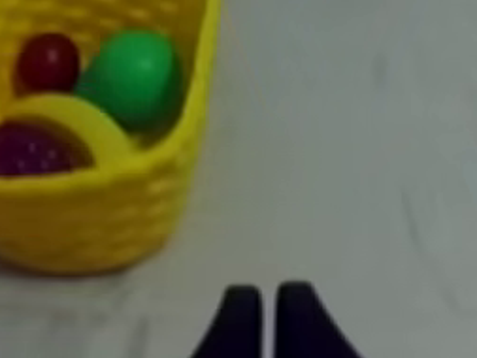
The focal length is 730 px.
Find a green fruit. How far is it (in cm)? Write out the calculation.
Location: (129, 81)
Edges: (113, 117), (167, 39)
Size in pixels = √((167 - 113)² + (117 - 39)²) = 95 px
Real size ≈ 6.3 cm
Depth = focal length · real size / size in pixels = 730 · 6.3 / 95 = 48.4 cm
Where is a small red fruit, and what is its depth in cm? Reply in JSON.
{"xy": [46, 72], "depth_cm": 50.3}
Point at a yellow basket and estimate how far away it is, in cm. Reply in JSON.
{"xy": [82, 223], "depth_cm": 36.7}
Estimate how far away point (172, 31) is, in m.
0.516
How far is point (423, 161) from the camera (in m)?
0.477
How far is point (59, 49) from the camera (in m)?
0.505
